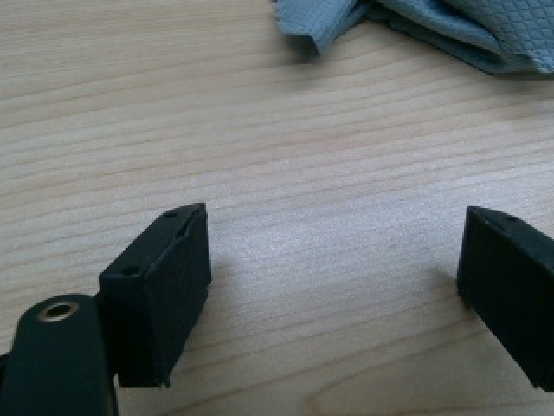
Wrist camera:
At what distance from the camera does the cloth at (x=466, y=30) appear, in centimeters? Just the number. 13
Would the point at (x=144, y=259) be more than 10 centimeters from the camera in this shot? no
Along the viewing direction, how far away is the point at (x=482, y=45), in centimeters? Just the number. 13
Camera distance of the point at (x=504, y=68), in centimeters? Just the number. 14
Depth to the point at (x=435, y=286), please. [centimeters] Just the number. 10
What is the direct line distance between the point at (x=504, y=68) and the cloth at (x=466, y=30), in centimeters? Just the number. 2
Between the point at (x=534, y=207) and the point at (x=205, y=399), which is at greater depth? point at (x=534, y=207)
